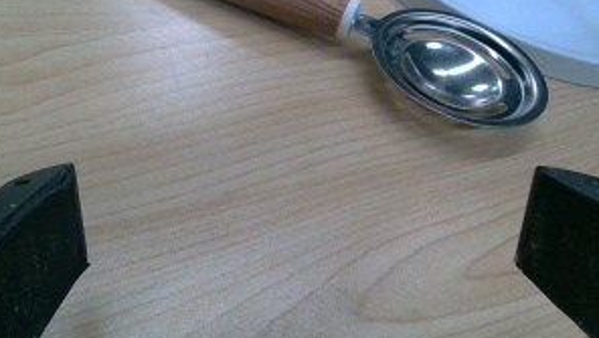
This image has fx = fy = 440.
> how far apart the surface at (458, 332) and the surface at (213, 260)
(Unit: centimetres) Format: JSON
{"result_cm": 7.0}
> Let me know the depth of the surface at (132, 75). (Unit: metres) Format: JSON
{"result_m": 0.155}
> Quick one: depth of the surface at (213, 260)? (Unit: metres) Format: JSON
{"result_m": 0.119}
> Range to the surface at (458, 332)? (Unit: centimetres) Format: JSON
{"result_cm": 12.5}
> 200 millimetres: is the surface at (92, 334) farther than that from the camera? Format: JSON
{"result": false}
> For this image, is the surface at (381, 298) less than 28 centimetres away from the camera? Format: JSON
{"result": true}
